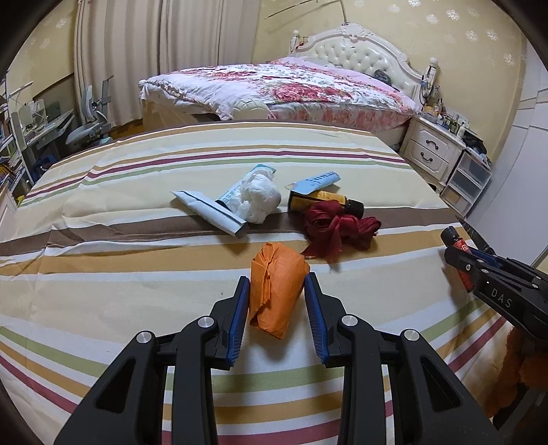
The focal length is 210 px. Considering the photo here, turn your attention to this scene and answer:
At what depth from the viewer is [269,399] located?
9.2 centimetres

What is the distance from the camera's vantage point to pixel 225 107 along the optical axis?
48.2 centimetres

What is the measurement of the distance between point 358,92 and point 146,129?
6.347 feet

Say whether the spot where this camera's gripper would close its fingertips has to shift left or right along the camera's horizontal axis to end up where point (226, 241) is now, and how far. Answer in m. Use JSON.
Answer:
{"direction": "left", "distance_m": 0.040}

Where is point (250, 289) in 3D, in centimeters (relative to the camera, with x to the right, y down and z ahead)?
(-1.4, 3.3, 11.2)

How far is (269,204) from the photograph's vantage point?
16.8 centimetres

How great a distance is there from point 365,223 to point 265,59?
3.427 metres

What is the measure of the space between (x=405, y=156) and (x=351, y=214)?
184.5 cm

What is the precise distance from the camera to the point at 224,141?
29.1 centimetres

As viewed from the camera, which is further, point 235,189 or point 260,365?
point 235,189

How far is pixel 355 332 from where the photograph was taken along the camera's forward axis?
68mm

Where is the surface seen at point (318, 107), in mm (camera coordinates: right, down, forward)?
(146, -430, 641)

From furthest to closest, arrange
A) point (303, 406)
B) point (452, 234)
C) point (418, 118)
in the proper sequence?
point (418, 118) > point (452, 234) > point (303, 406)

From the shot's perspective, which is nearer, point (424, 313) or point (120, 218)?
point (424, 313)

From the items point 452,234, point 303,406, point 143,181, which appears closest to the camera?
point 303,406

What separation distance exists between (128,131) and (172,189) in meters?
2.604

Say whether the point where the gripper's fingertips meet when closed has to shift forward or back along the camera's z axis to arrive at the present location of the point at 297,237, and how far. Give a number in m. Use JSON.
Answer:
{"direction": "forward", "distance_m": 0.046}

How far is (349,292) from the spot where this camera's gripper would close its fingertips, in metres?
0.058

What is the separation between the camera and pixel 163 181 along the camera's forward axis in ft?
0.708

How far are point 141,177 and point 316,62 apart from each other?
2.479 meters

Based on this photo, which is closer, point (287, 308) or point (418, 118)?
point (287, 308)

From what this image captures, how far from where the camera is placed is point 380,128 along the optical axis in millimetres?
1065

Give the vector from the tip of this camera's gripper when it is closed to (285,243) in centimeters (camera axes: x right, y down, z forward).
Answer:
(0.7, -2.4, 4.1)

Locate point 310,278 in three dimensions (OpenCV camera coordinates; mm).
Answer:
(18, 26, 113)

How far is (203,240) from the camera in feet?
0.542

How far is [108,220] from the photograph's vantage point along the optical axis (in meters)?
0.167

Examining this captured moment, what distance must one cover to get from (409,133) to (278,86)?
4.650 ft
